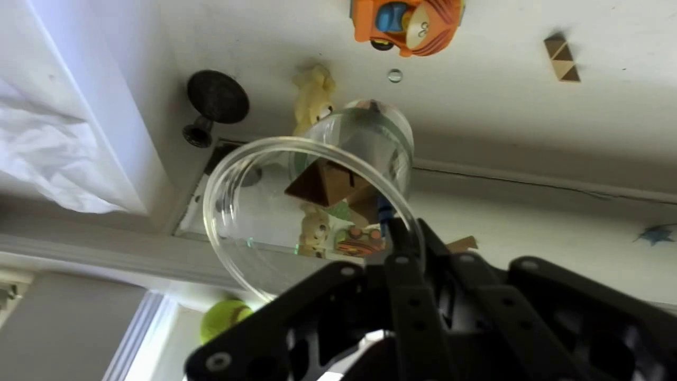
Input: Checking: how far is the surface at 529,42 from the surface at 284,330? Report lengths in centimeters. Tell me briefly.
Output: Somewhere around 48.6 centimetres.
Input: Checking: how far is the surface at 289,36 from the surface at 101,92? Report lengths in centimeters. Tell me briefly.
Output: Somewhere around 23.9 centimetres.
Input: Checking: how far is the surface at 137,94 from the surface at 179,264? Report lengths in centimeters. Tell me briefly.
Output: Somewhere around 21.7 centimetres.
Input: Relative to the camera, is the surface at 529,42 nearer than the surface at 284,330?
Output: No.
